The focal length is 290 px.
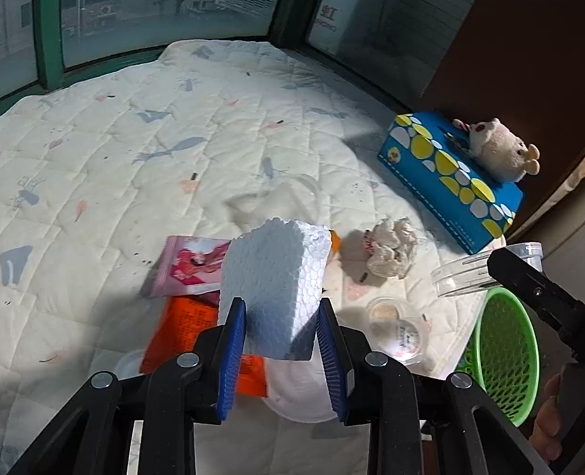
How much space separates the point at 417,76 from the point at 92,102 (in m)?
1.020

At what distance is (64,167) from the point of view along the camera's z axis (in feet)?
0.866

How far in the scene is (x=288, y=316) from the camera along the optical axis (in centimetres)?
10.7

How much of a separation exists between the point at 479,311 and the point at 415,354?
0.190 metres

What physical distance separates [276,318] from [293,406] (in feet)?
0.415

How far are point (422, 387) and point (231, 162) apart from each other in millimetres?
328

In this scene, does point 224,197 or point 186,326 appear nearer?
point 186,326

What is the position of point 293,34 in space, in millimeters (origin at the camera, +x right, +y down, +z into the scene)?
(11, -584, 684)

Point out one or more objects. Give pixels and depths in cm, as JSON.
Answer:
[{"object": "pink packet", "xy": [190, 267], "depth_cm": 22.2}, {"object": "orange wrapper", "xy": [186, 328], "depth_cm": 19.0}, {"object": "quilted mat", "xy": [92, 178], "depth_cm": 26.9}, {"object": "white foam block", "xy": [275, 286], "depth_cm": 11.6}]

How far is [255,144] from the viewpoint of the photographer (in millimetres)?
376

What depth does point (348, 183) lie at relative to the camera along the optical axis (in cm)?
37.9

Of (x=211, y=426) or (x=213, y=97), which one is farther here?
(x=213, y=97)

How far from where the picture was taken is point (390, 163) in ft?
1.390

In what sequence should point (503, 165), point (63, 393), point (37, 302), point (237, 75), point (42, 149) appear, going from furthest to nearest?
1. point (237, 75)
2. point (503, 165)
3. point (42, 149)
4. point (37, 302)
5. point (63, 393)

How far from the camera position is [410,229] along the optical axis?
28.3 cm

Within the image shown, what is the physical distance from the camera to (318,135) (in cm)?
43.2

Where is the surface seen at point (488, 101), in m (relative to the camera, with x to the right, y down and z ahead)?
(0.343, -0.232, 0.373)

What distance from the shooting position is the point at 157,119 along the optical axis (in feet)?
1.172
